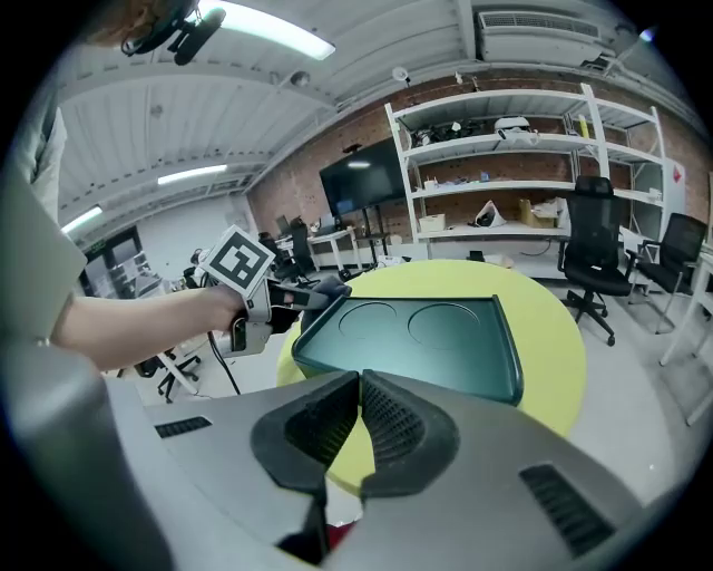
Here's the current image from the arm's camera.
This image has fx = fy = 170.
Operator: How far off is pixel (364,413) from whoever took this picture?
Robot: approximately 9.6 cm
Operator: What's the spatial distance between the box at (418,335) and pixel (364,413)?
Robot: approximately 11.7 cm
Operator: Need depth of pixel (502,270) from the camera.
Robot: approximately 40.4 cm
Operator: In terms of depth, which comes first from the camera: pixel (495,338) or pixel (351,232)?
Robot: pixel (495,338)
